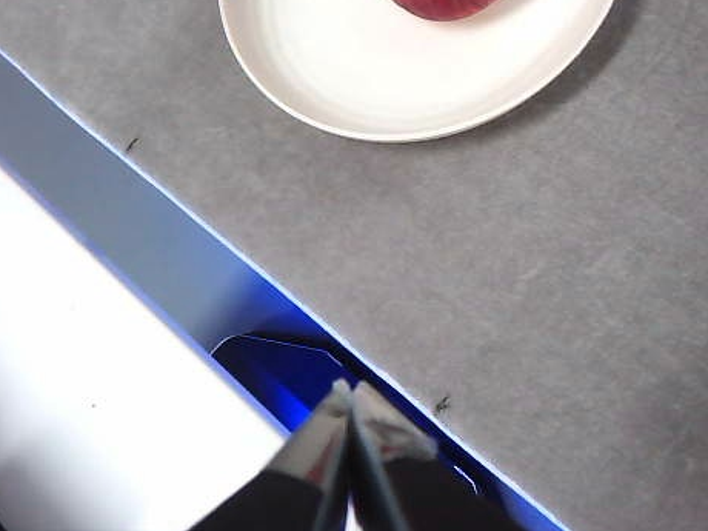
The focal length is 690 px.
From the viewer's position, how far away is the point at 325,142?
14.04 inches

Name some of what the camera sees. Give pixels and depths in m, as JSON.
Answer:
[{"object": "plate", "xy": [340, 43], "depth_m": 0.365}]

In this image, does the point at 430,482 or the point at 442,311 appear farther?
the point at 442,311

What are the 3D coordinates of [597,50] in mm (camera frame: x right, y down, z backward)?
(116, -103, -333)

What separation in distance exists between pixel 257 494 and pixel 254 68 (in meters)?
0.30

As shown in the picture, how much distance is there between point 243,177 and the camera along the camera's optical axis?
362 millimetres

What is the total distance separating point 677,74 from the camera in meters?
0.32

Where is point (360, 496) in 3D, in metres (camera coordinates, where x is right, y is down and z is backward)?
(0.001, 0.037, -0.111)

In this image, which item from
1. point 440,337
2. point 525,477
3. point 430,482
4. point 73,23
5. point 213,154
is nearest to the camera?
point 430,482

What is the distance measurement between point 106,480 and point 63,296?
0.10 metres

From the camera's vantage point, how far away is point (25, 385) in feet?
1.19

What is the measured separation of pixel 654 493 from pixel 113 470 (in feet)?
0.81

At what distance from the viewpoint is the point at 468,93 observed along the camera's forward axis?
339 millimetres

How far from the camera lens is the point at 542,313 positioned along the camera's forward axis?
0.31 meters

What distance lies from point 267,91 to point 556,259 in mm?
163

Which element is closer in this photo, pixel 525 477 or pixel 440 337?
pixel 525 477

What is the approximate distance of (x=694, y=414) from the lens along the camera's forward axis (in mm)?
286

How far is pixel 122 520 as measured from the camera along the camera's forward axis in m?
0.34
